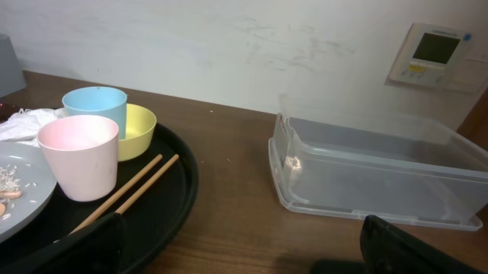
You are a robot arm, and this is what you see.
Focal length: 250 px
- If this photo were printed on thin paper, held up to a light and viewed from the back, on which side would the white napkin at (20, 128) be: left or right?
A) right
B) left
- A) right
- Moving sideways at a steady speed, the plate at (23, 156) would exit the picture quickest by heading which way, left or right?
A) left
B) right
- A) left
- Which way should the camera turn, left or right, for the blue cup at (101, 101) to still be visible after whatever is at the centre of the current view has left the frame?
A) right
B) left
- B) left
